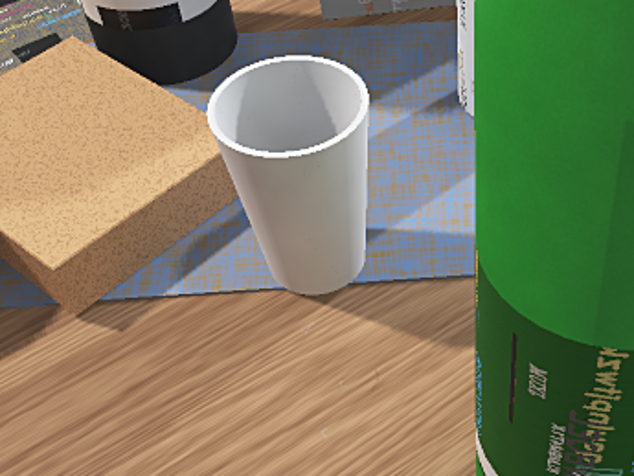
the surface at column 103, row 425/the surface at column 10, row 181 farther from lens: The surface at column 10, row 181
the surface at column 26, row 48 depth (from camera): 186 cm
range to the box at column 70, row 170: 52 cm
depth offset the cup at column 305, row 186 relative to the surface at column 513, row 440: 11 cm
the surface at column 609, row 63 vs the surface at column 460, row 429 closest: The surface at column 609, row 63
